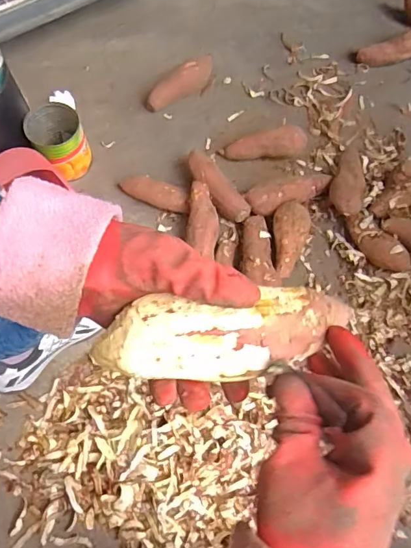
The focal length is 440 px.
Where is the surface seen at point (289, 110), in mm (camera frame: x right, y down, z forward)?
(182, -357, 973)

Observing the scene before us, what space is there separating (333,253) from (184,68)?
0.49 m

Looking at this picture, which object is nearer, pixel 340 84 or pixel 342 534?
pixel 342 534

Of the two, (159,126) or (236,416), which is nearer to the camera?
(236,416)

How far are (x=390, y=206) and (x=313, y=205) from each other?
0.14m

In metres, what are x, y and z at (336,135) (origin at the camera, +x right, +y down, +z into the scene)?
(0.277, -0.294, 0.948)

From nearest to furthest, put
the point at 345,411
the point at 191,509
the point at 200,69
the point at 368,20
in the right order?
1. the point at 345,411
2. the point at 191,509
3. the point at 200,69
4. the point at 368,20

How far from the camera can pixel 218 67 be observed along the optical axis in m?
1.02

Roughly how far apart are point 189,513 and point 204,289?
541 mm

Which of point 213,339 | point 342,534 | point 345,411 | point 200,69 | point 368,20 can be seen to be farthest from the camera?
point 368,20

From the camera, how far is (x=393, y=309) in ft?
2.65

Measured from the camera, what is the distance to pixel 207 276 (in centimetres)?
27.8

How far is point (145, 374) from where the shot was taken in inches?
11.41

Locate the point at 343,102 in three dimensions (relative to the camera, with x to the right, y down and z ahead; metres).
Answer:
(0.301, -0.375, 0.978)

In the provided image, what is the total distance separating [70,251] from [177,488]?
20.37 inches

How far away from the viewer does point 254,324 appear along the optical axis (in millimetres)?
282

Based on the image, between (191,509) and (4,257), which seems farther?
(191,509)

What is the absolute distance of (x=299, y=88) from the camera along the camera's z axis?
98.4cm

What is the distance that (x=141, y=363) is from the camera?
288mm

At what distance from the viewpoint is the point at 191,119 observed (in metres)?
0.95

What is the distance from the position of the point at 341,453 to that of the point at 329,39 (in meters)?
1.05

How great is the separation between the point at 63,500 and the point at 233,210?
1.857ft

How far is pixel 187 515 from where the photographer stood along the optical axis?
68.4 cm
